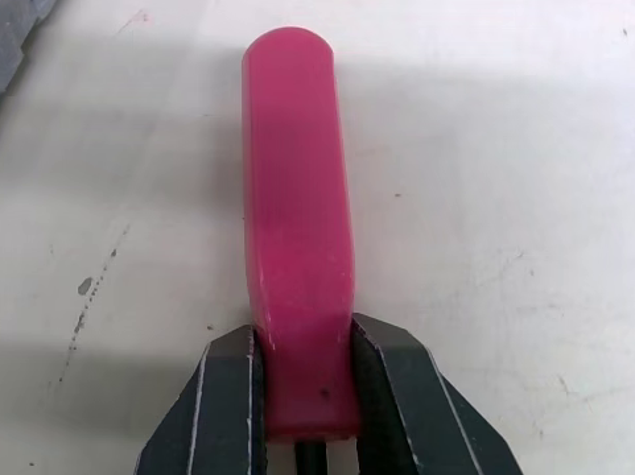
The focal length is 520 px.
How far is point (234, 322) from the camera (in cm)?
10.8
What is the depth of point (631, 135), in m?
0.127
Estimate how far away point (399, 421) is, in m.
0.065
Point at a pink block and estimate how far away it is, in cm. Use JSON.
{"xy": [300, 280], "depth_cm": 9.1}
